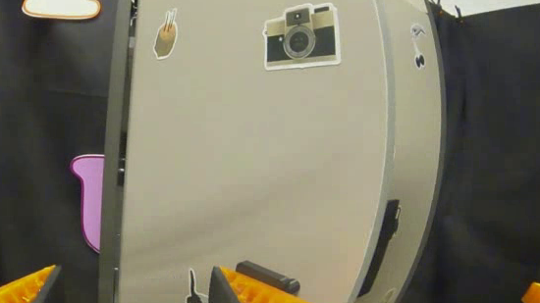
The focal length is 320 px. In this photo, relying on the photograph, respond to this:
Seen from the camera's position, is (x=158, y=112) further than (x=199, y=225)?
Yes

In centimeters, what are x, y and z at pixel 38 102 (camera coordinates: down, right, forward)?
(-11.6, -46.8, 51.0)

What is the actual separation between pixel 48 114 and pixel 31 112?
0.038 meters

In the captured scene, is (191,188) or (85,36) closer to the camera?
(191,188)

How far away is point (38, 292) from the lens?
90 mm

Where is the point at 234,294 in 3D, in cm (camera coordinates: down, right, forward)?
(6.9, -1.0, 12.2)

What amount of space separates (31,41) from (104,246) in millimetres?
535

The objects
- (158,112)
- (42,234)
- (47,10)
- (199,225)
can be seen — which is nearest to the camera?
(199,225)

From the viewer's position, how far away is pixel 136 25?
0.286 m

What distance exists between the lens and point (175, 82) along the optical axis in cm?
24.7

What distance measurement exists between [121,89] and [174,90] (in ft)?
0.254

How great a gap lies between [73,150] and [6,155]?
0.504ft

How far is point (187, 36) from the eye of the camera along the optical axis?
238 mm

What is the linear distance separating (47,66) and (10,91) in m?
0.105

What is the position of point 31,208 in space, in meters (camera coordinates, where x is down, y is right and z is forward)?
(0.154, -0.497, 0.523)

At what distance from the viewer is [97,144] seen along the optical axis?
0.583 metres

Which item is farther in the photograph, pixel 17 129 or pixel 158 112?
pixel 17 129

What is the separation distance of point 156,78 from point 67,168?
453 millimetres

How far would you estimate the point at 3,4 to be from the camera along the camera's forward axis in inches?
16.79

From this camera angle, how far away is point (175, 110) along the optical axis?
0.246 m

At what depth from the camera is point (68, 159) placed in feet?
1.830

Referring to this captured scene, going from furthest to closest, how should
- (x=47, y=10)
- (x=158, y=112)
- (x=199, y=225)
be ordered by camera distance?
1. (x=47, y=10)
2. (x=158, y=112)
3. (x=199, y=225)

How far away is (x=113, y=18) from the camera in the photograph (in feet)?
1.814
